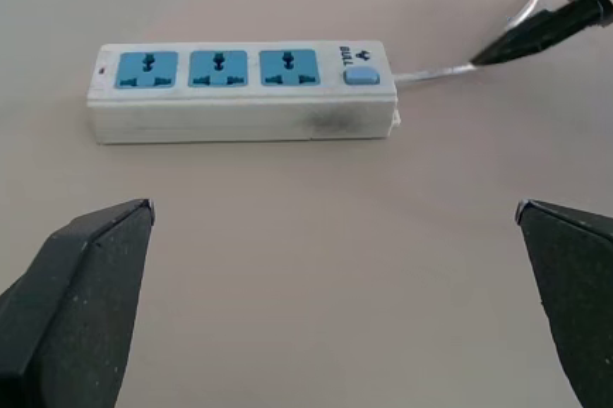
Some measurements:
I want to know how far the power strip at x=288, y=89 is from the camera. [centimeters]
31.5
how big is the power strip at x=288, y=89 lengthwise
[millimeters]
171
